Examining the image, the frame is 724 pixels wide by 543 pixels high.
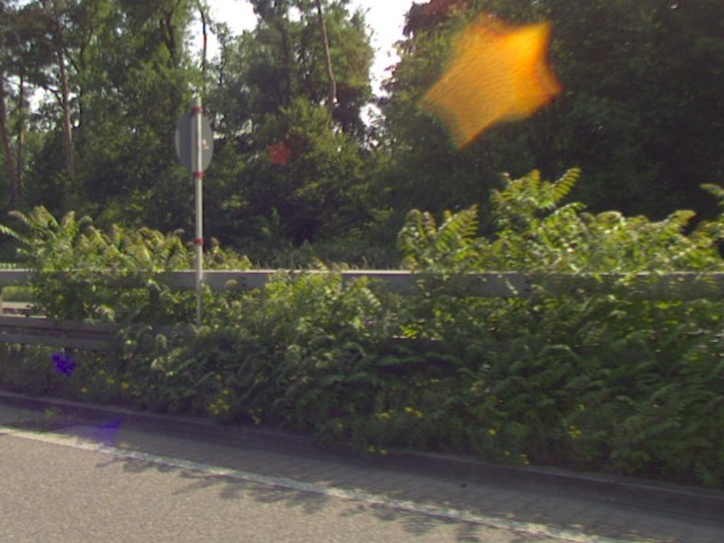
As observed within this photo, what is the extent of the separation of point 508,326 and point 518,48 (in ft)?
113

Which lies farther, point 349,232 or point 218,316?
point 349,232

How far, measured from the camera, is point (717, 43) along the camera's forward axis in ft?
114

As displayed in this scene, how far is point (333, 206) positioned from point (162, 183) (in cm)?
788

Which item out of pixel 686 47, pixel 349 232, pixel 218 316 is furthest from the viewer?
pixel 349 232

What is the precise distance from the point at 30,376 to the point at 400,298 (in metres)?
4.05

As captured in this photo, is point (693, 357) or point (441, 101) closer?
point (693, 357)

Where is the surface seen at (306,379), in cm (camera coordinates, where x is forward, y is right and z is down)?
(755, -46, 85)

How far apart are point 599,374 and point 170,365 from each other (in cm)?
333

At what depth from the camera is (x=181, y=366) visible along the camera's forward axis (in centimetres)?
788

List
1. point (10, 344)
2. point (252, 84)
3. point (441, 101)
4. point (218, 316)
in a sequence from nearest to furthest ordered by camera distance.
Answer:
point (218, 316) → point (10, 344) → point (441, 101) → point (252, 84)

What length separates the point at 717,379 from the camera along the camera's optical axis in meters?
6.22

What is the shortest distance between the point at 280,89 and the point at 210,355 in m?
71.3

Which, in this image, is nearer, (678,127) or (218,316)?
(218,316)

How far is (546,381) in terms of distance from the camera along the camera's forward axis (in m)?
6.70

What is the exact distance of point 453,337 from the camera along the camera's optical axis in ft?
24.5

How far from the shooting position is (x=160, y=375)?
27.0ft

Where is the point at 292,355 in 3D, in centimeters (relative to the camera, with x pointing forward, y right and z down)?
(750, -57, 66)

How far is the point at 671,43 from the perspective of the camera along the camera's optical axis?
38741 mm

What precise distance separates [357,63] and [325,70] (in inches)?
213

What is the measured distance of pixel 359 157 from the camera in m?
43.4

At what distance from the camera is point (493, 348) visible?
7.19 meters

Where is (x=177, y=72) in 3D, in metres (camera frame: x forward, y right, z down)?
(41.98, -8.48, -8.99)
